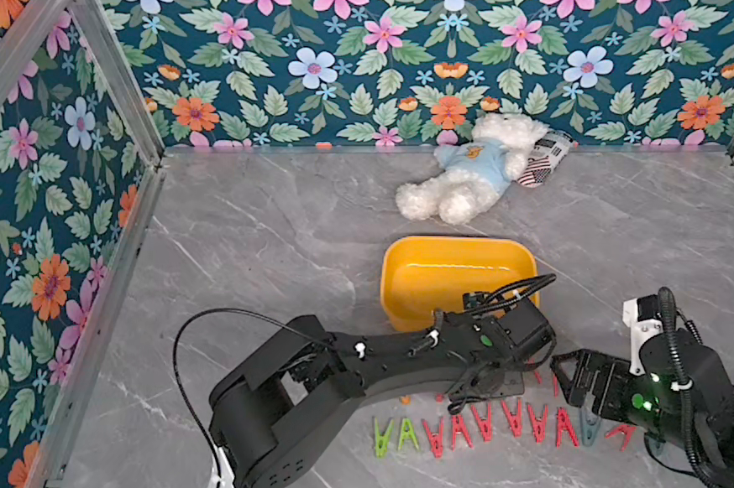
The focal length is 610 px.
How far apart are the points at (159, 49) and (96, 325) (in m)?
0.488
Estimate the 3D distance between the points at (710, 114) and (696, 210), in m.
0.209
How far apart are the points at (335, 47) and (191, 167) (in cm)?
38.9
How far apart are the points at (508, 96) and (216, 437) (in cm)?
83.2
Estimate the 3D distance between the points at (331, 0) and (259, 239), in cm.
42.9
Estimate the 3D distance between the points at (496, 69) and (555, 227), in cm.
30.8
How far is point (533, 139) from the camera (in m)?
1.134
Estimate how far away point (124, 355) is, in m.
0.959
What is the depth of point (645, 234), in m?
1.103
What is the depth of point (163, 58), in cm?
110.4
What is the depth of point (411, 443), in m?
0.863
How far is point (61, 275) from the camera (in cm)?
98.1
